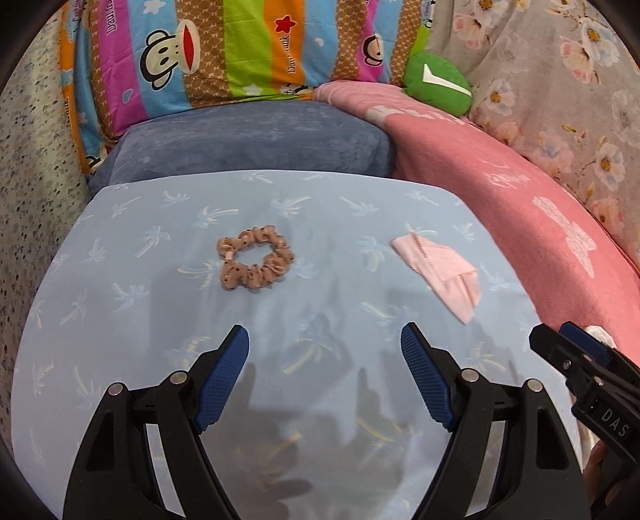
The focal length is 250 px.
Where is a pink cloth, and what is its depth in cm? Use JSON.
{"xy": [447, 273], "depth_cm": 25.1}
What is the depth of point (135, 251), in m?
0.21
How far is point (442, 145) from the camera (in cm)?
47.9
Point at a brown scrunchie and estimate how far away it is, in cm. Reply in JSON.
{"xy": [234, 273], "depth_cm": 19.9}
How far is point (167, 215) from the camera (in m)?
0.26
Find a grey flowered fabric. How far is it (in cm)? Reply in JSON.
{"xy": [325, 429], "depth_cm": 14.0}
